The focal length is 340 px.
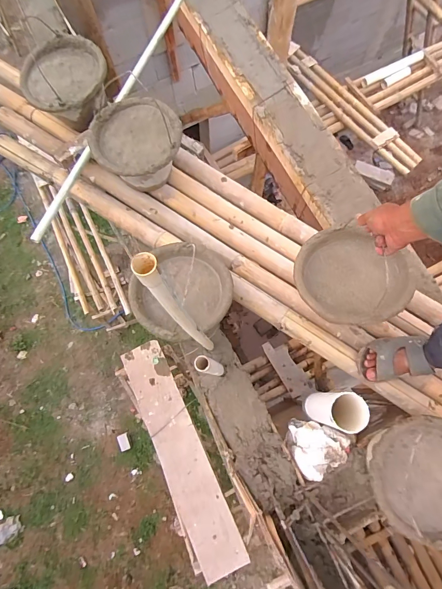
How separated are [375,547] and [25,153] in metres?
2.742

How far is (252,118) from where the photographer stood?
1.296m

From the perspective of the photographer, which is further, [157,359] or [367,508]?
[157,359]

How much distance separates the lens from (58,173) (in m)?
1.096

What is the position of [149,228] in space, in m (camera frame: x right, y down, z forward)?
(-0.216, -0.197, 1.024)

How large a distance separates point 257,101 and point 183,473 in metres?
2.325

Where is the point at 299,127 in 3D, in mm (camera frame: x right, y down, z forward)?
(274, -583, 1189)

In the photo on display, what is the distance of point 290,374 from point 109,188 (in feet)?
6.024

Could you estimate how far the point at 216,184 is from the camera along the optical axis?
110.0 cm

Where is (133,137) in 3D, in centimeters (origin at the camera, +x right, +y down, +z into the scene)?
(-24.7, -44.3, 96.0)

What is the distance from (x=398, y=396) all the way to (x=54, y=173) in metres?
1.213

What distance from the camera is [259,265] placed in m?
1.001

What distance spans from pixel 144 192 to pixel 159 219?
4.02 inches

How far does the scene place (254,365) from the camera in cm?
247.5

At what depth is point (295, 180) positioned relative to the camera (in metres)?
1.183

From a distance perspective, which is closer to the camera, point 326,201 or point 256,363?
point 326,201

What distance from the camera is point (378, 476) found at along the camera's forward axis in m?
0.728

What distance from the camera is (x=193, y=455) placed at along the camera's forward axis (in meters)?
2.460

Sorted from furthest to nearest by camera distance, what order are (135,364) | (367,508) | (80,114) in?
(135,364) → (80,114) → (367,508)

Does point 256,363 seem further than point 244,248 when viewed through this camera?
Yes

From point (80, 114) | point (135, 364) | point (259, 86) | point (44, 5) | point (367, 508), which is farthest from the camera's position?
point (135, 364)

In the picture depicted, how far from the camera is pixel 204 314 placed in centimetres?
88.1

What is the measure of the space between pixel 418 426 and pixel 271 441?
1.173 ft
